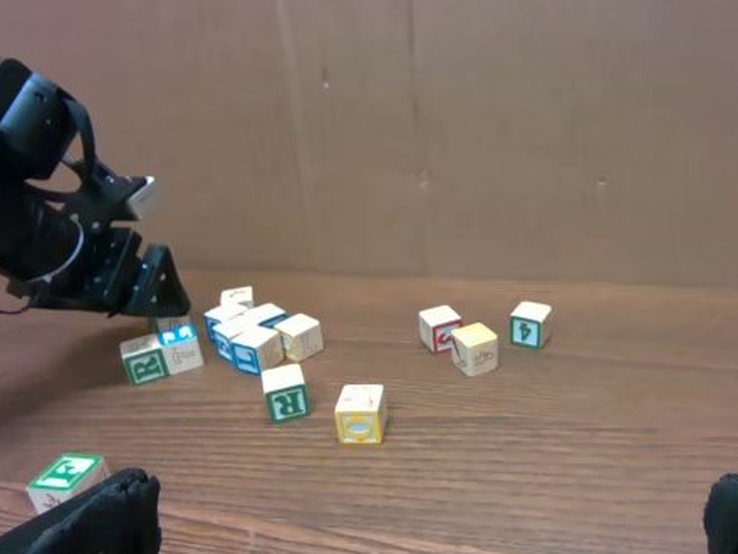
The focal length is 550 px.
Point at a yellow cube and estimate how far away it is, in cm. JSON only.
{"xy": [359, 412], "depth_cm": 37.1}
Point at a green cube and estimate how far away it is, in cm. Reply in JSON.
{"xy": [67, 479], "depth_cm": 32.4}
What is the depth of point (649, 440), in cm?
37.2
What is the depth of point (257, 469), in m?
0.37
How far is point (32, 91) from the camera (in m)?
0.37
